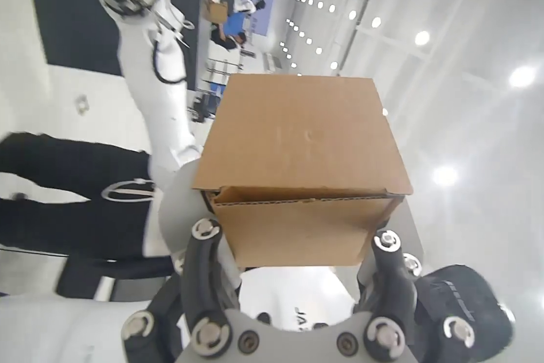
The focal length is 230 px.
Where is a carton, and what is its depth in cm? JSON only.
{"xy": [301, 163], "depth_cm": 9.5}
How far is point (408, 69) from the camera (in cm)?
627.8
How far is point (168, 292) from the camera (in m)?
0.083
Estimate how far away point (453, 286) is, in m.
0.388
